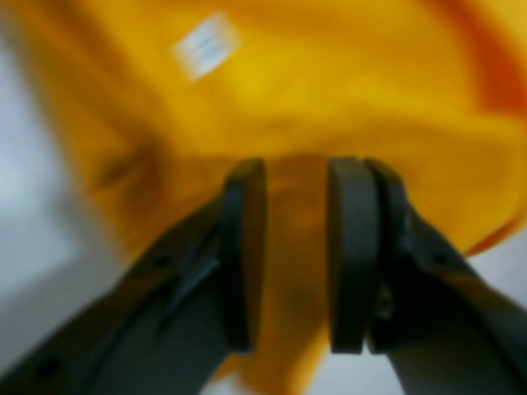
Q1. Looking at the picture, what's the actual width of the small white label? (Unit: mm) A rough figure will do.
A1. 14 mm

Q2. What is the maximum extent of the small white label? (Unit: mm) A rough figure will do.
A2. 20 mm

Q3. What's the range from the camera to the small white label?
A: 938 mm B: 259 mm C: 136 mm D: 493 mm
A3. C

